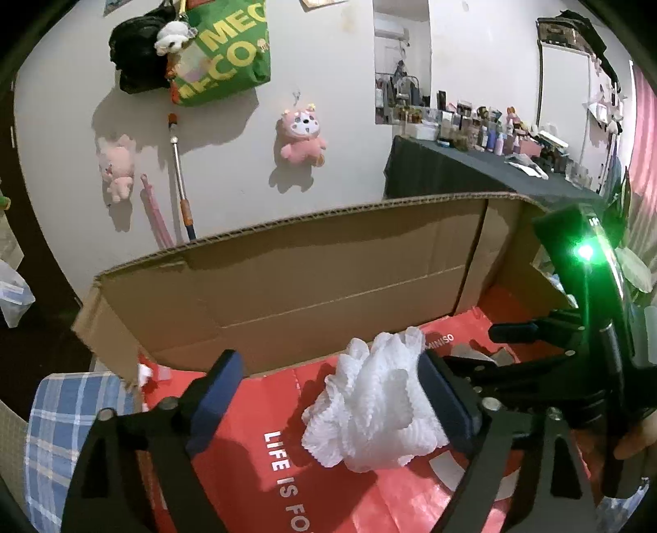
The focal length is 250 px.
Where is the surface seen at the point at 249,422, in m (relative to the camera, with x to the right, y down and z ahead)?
(-0.064, 0.111, 0.175)

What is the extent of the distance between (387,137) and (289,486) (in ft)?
3.929

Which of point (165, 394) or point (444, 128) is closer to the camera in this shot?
point (165, 394)

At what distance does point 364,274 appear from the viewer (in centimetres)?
17.0

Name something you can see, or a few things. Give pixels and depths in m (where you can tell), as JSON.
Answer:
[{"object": "red MINISO bag", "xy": [254, 463], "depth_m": 0.148}, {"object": "cardboard box", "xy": [287, 263], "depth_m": 0.145}, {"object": "white mesh bath puff", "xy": [377, 402]}]

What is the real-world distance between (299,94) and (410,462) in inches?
42.21

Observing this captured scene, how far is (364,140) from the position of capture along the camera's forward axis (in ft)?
3.137

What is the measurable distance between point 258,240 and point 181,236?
3.527 feet

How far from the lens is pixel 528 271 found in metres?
0.197

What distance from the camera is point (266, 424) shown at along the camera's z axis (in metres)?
0.174

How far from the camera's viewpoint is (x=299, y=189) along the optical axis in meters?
1.031

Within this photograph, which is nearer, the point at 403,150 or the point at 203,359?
the point at 203,359

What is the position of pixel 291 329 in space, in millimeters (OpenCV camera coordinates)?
(-27, 33, 183)

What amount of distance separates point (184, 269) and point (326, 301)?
96mm

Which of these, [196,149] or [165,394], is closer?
[165,394]

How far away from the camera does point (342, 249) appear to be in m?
0.151

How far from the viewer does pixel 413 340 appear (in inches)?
5.77

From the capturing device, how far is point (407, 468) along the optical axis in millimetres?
142
